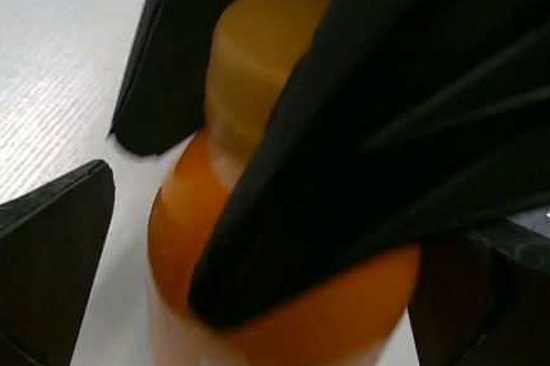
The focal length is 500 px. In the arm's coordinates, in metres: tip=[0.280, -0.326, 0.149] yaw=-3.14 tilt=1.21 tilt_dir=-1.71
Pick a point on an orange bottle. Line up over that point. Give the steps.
Orange bottle: at (303, 359)
Where the gripper would land: (247, 173)
Offset right in the picture ~ -0.007 m, ignoring height (the point only appears right of the landing spot because of the viewpoint)
Offset up in the picture ~ -0.043 m
Picture right, in the arm's axes = (cos(yaw), sin(yaw)) = (cos(-3.14), sin(-3.14)) = (-1.000, -0.002)
Picture up, in the arm's axes = (-sin(yaw), cos(yaw)) = (0.002, -1.000)
Move = offset right * picture right + offset up * picture up = -0.007 * (-1.000, -0.002) + (-0.043) * (0.002, -1.000) = (0.007, 0.043) m
Target = tip + move = (0.280, -0.326) + (0.007, 0.043) = (0.287, -0.283) m
Length of the move = sqrt(0.007**2 + 0.043**2) = 0.044 m
Lined up already (within 0.02 m)? 0.044 >= 0.02, so no
